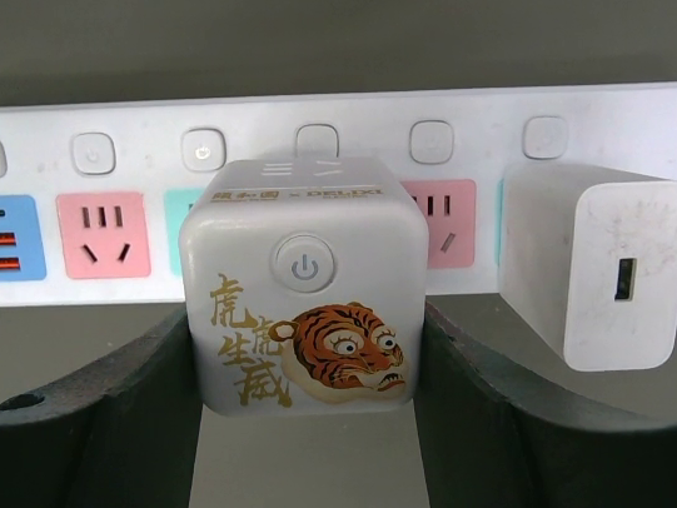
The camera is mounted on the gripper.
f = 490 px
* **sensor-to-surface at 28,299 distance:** 0.191 meters
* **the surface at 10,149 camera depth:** 0.176 meters
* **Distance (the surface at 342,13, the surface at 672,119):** 0.130 meters
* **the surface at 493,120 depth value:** 0.177 meters
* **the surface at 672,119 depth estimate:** 0.179 meters
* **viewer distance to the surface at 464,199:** 0.184 meters
